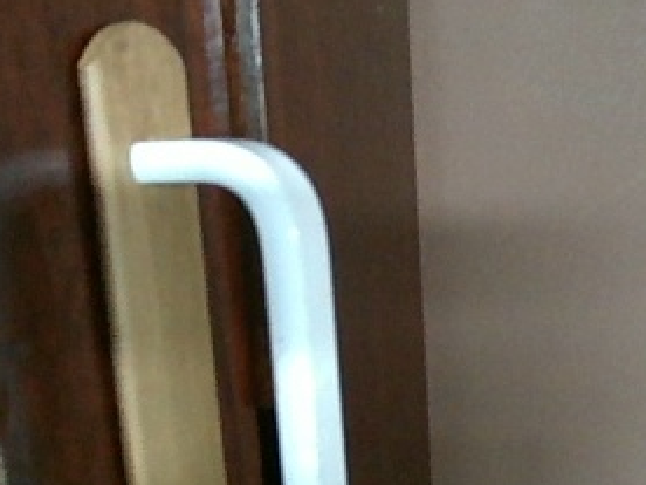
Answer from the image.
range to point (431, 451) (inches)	12.5
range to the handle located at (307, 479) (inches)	6.3
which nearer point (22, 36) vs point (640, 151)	point (22, 36)
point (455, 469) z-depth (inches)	12.4
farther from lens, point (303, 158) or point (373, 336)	point (373, 336)
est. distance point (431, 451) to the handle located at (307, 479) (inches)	6.4
